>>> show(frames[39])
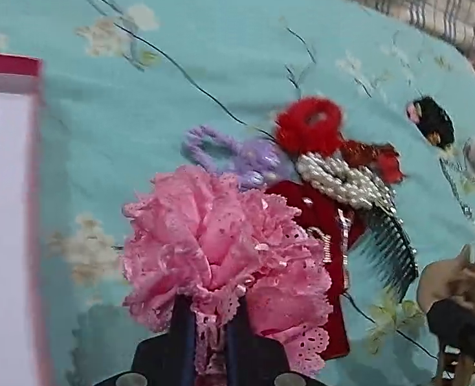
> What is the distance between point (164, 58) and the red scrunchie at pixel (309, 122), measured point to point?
Approximately 128 mm
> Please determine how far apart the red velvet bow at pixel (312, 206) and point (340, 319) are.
Approximately 79 mm
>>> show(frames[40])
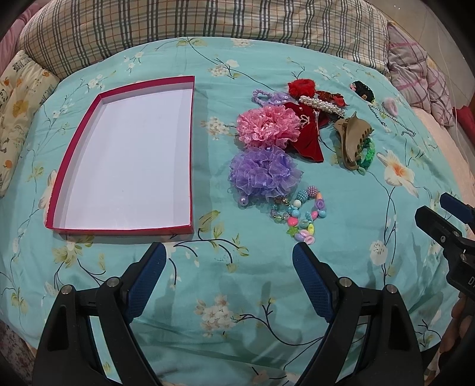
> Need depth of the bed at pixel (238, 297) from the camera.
Approximately 159 mm
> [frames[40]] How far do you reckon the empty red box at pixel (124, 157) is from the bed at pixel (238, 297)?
Approximately 233 mm
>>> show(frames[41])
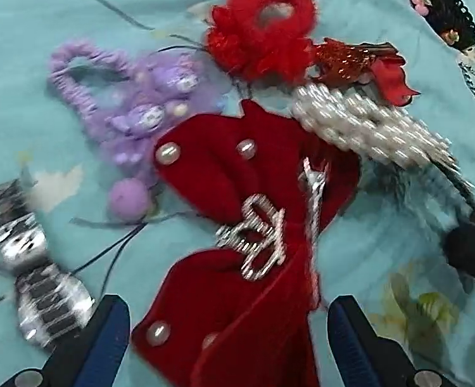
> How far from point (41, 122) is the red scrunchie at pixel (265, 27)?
Approximately 111 mm
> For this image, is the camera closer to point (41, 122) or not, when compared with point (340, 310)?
No
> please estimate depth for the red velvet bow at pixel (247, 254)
Approximately 138 mm
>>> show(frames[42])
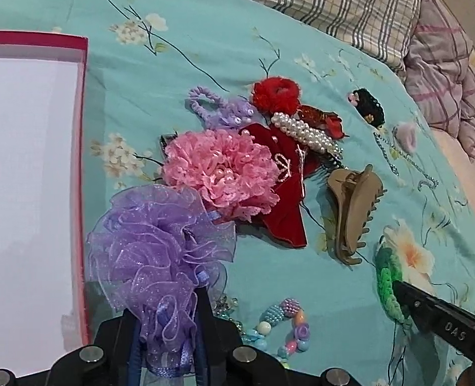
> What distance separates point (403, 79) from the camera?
Approximately 727 mm
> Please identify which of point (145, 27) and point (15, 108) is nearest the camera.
Point (15, 108)
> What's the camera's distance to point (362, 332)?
Approximately 218 mm
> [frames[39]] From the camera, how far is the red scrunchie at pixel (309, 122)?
Approximately 310 mm
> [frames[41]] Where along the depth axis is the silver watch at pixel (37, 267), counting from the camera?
Approximately 133 mm
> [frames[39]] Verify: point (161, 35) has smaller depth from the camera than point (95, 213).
No
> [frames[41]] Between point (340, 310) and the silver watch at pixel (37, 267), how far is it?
Approximately 109 mm
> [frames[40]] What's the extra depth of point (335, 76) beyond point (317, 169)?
Approximately 111 mm
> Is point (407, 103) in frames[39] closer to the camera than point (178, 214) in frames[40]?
No
